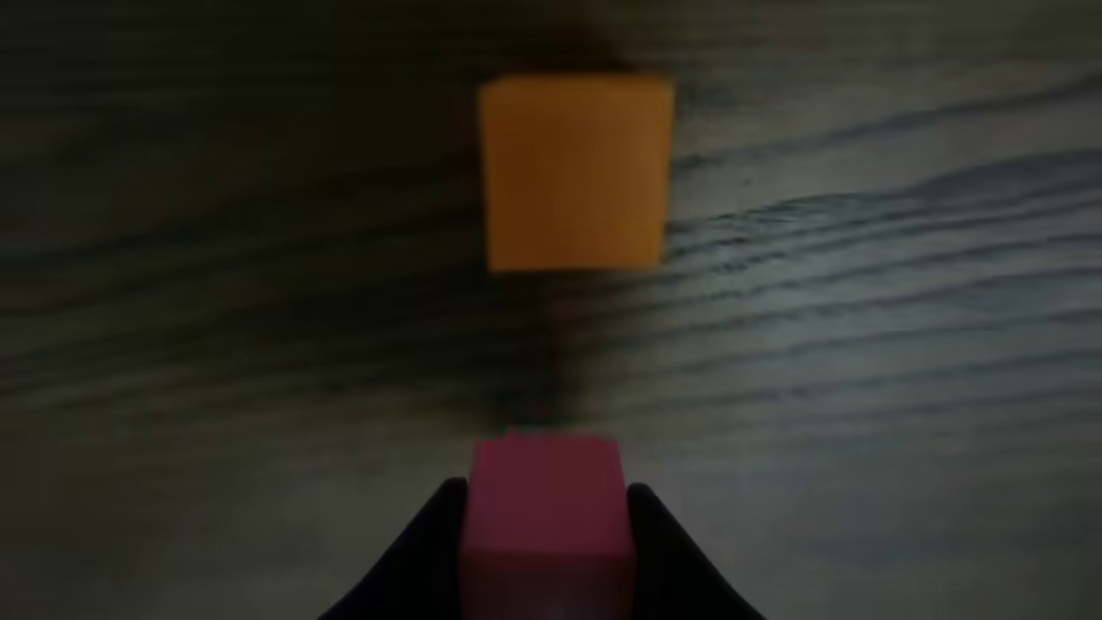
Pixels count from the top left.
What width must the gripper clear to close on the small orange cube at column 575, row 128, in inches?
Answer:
~1.0 inches
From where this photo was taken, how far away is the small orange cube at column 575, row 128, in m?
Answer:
~0.073 metres
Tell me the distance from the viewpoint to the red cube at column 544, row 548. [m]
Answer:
~0.078 metres
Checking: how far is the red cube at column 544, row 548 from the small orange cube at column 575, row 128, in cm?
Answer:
~5.8 centimetres
